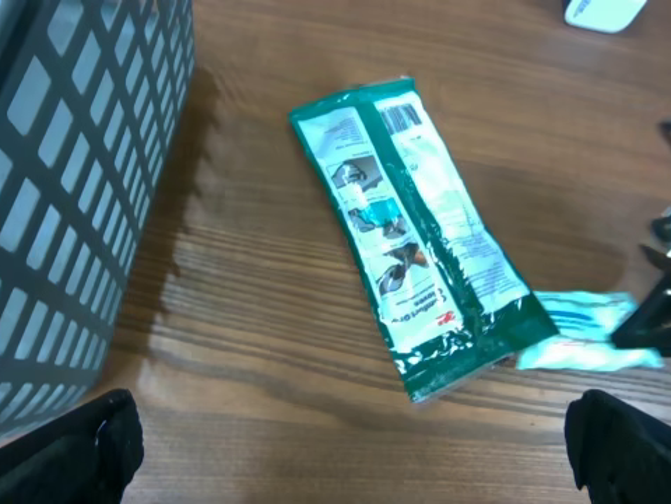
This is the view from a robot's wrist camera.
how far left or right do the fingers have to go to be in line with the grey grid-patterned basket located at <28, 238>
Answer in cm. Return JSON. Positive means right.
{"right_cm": -14.1}
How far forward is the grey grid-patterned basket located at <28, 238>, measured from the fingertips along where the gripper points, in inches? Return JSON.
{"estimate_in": 4.0}
